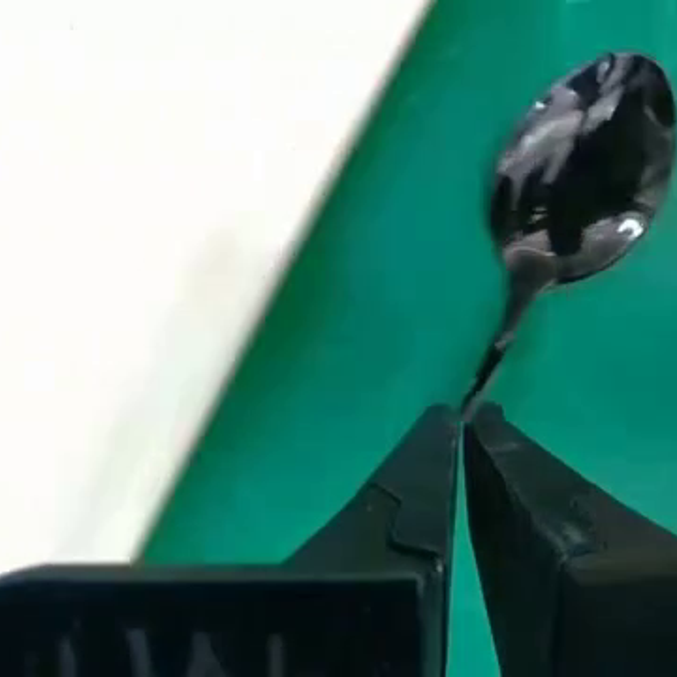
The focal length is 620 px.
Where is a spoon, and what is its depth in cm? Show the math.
Location: (576, 170)
Edge pixels: (494, 173), (597, 272)
Apparent size = √((597 - 494)² + (272 - 173)²) = 143 px
Actual size ≈ 3.7 cm
Depth = focal length × actual size / apparent size = 620 × 3.7 / 143 = 16.0 cm
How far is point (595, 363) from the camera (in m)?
0.164
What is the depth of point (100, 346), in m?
0.174
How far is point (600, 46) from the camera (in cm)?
15.1
